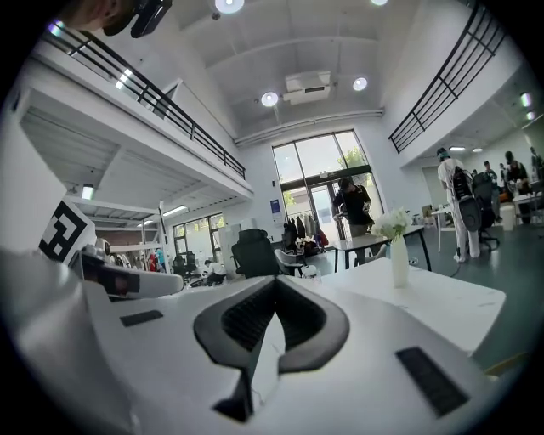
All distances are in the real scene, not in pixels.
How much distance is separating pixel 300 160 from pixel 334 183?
1511 millimetres

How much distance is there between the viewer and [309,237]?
402.5 centimetres

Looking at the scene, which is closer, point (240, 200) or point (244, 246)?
point (244, 246)

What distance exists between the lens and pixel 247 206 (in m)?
4.58

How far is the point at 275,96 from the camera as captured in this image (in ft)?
9.88

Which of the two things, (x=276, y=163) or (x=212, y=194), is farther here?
(x=276, y=163)

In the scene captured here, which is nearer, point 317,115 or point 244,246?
point 244,246

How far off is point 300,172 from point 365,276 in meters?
4.44

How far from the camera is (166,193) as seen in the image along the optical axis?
2887mm

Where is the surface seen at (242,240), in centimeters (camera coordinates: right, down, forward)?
(-36.2, 28.1, 140.7)

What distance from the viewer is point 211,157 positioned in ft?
7.71

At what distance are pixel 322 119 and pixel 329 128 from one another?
1.523ft

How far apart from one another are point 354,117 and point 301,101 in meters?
2.23

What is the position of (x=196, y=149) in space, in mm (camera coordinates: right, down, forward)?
(-1378, -1166, 1924)

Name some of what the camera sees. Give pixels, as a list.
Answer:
- cup [311, 272]

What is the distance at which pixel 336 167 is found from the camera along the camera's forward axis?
13.886 feet

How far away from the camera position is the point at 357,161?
4066 millimetres

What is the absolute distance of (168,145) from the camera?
4.610 feet
